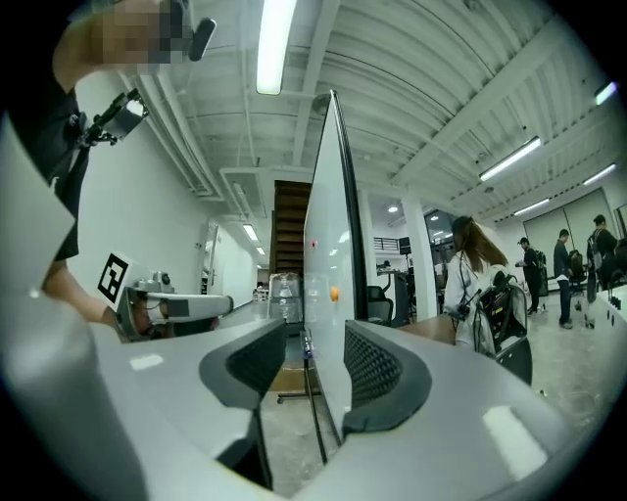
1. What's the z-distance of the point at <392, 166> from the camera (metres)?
approx. 1.940m
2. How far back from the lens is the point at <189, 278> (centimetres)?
approx. 195.7cm
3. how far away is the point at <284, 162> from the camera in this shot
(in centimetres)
approx. 191.5cm
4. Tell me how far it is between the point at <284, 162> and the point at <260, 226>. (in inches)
approx. 86.0in
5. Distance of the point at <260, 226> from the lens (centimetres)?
approx. 373.5cm
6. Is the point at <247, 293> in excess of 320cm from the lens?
yes
